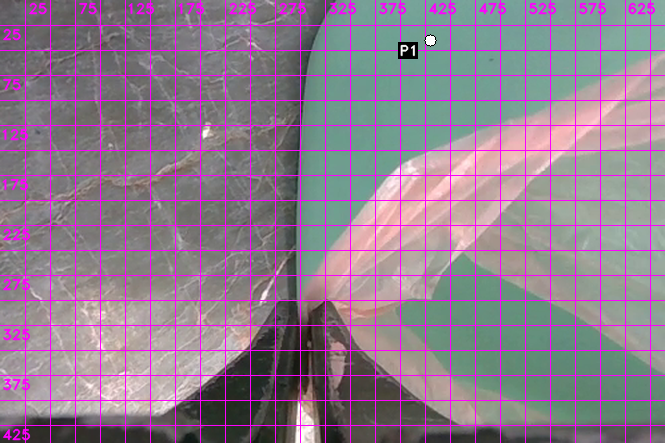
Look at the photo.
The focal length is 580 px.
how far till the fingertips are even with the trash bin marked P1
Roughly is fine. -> Looks like 7 centimeters.
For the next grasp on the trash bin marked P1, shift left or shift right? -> Easy: right.
